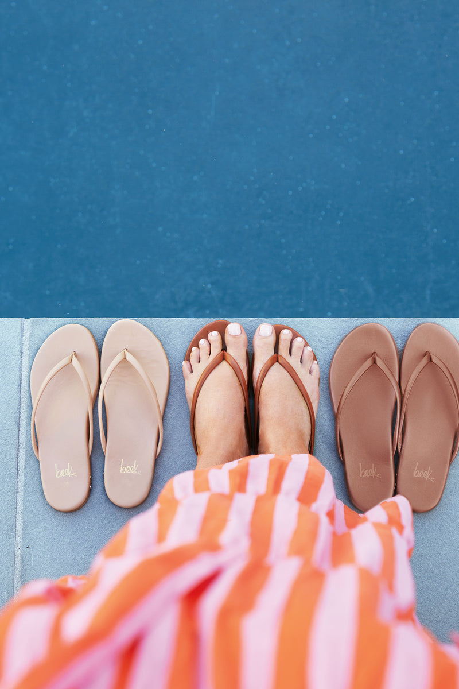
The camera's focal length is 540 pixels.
**Looking at the picture, what's the actual width of the flip flop strap seen at x=45, y=383? No need to be exact.**
7 centimetres

**Give me the width of the toe thong strap seen at x=201, y=383, please. No need to be exact.**
7 centimetres

**Any idea how wide the tan flip flop seen at x=132, y=409 is? No need to be exact.**
9 centimetres

**Tell me how long the flip flop strap seen at x=45, y=383 is, end to end. No need to be exact.**
15 centimetres

**How far back from the lens is the toe thong strap seen at x=201, y=383? No need to be exact.**
74 centimetres

**How long is the tan flip flop seen at x=132, y=409 please? No need to be exact.**
25 centimetres

